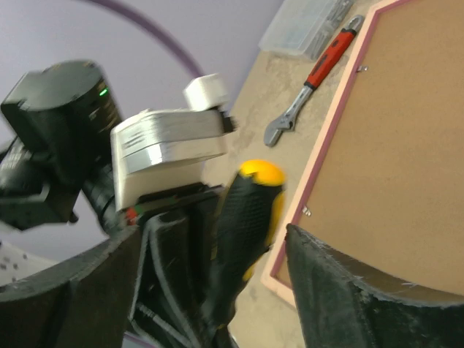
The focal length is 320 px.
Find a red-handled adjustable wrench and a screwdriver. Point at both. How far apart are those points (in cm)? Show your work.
Red-handled adjustable wrench: at (282, 124), depth ≈ 54.8 cm
Screwdriver: at (252, 203), depth ≈ 14.9 cm
Gap in the image plane ≈ 14.1 cm
Depth gap = 54.8 − 14.9 = 39.9 cm
Straight-line distance = √(gap in the image plane² + depth gap²) = √(14.1² + 39.9²) = 42.3 cm
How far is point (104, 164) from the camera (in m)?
0.24
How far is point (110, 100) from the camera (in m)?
0.22
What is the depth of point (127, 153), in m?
0.16
